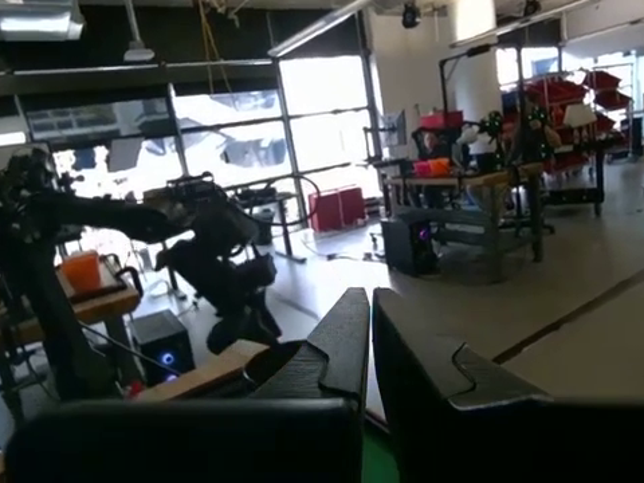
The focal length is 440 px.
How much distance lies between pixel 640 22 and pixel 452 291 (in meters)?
4.257

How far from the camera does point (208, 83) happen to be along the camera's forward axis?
15.675ft

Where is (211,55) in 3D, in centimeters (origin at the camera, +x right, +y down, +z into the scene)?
(-119.8, -201.7, 474.0)

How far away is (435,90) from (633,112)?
237.3 centimetres

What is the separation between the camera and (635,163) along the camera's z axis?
16.982 ft

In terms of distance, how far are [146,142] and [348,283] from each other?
2554 mm

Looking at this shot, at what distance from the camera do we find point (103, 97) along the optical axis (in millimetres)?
4322

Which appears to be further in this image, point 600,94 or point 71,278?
point 600,94

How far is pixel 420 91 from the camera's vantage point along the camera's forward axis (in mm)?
5264

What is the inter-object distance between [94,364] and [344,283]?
318.0cm

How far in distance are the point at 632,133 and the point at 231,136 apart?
482.8 cm

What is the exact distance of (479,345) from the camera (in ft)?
8.221

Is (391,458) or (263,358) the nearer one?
(391,458)

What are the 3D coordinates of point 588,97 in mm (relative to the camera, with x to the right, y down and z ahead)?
(3024, -1637, 4789)

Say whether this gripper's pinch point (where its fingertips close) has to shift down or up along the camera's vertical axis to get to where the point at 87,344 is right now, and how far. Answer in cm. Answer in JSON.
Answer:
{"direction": "down", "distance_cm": 15.2}

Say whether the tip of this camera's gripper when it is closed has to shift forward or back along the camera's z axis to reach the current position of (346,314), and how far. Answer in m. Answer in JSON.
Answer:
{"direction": "back", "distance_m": 0.019}

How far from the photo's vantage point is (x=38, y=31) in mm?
3665

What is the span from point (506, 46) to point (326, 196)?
8.797 ft

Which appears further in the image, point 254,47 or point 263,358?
point 254,47

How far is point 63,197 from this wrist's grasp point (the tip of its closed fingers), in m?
0.667

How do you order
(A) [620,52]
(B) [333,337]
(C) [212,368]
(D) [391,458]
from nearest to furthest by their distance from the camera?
(B) [333,337] → (D) [391,458] → (C) [212,368] → (A) [620,52]

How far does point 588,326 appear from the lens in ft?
8.207

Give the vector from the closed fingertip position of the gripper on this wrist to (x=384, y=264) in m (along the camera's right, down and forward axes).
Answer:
(0.588, 0.207, 4.071)

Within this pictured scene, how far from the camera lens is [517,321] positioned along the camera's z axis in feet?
8.878

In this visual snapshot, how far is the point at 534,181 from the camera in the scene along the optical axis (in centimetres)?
355.5

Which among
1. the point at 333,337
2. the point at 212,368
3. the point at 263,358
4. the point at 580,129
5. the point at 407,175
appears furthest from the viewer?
the point at 580,129

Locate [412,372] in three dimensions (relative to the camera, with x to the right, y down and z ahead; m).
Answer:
(0.015, 0.021, 0.070)
